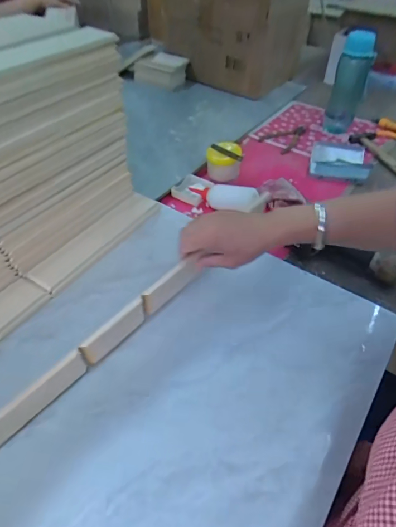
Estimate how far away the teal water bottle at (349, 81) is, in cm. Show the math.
Opposite edges: (366, 29), (330, 133)
Actual span ≈ 28.1 cm
Span in the image = √((366 - 330)² + (133 - 29)²) = 110 px
Focal length ≈ 360 px
Distance = focal length · actual span / span in the image = 360 · 28.1 / 110 = 92.0 cm
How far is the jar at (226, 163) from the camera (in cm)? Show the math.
Opposite edges: (224, 141), (224, 183)
Actual span ≈ 9.6 cm
Span in the image = 183 - 141 = 42 px
Distance = focal length · actual span / span in the image = 360 · 9.6 / 42 = 82.3 cm
